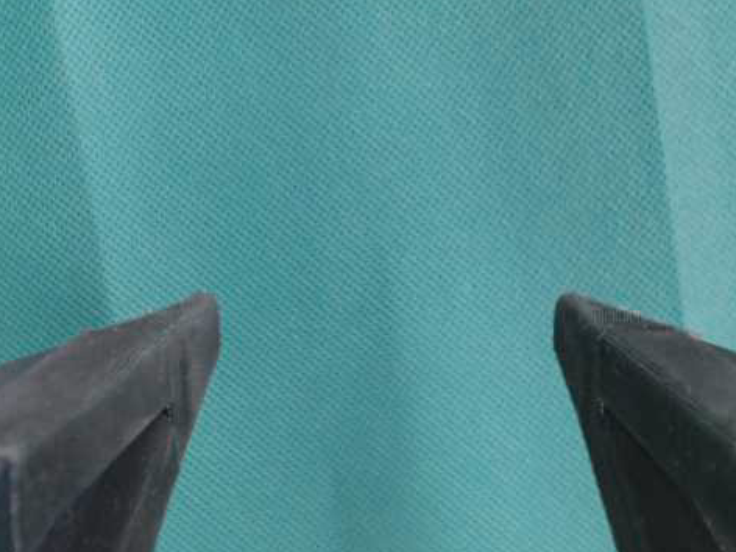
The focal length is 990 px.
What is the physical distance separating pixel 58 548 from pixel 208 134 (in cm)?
10.1

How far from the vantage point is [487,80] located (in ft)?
0.659

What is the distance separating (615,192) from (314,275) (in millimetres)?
63

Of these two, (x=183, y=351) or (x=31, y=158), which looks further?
(x=31, y=158)

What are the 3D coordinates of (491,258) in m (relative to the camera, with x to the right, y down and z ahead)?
(0.025, -0.004, 0.203)

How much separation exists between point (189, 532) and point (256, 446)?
0.024 metres

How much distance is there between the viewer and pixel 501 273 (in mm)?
204

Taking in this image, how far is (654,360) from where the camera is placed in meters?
0.122

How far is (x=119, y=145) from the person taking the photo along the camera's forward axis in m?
0.204

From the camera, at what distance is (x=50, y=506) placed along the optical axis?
108 mm

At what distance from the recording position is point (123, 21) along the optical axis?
202mm

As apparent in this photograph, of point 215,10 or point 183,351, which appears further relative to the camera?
point 215,10

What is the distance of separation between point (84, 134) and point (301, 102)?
1.79 inches

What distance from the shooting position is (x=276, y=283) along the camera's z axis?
20.5 cm

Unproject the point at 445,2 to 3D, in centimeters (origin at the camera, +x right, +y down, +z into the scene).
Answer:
(1.6, -5.5, 20.0)

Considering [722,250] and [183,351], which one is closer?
[183,351]

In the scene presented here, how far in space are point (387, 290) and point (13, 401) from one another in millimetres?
106

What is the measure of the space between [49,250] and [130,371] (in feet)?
0.286

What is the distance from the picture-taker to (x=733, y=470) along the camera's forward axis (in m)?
0.095

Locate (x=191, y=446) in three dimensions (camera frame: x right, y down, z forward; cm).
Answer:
(-3.7, 3.6, 20.8)

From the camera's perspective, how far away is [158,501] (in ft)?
0.474
